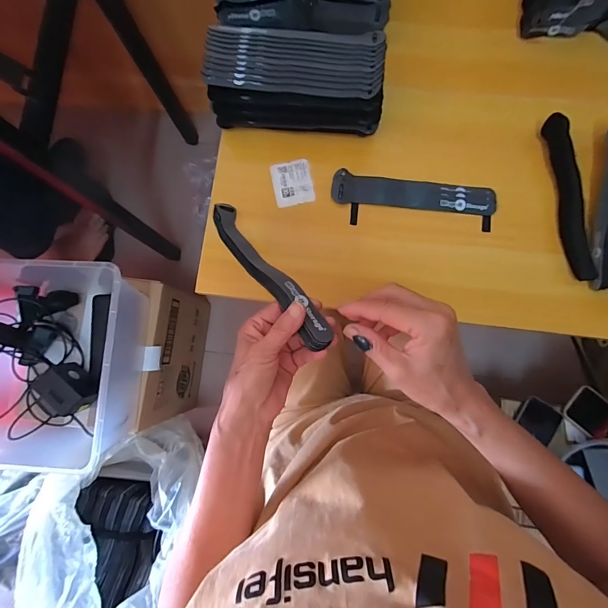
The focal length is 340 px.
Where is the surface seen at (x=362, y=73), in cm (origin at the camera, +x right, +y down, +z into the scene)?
(6.4, -25.4, 37.7)

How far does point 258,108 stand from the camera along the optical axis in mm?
415

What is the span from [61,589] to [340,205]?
712 millimetres

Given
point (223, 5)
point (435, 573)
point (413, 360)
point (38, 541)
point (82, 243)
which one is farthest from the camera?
point (82, 243)

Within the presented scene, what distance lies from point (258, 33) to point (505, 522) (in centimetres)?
52.7

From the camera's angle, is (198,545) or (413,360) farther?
(198,545)

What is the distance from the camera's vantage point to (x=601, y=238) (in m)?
0.389

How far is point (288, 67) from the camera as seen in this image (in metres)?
0.386

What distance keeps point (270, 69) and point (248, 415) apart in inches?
14.64

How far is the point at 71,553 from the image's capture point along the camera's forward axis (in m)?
0.548

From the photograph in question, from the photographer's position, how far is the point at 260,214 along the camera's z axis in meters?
0.440

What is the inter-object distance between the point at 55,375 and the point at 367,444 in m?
0.509

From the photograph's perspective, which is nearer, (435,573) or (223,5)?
(435,573)

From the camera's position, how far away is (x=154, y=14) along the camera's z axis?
2.408 feet

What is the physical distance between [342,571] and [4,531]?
70.5cm

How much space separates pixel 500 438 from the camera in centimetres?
26.8

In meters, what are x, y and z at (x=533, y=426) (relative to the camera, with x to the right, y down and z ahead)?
(0.652, 0.348, 0.970)

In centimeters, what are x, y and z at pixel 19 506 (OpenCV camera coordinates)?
(-50.9, 36.2, 61.0)

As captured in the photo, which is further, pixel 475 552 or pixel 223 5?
pixel 223 5

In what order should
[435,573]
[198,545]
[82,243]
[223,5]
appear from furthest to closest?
[82,243], [223,5], [198,545], [435,573]

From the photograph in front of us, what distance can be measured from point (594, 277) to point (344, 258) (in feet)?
0.933

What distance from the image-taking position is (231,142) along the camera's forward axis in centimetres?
44.6

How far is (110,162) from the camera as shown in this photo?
3.641ft
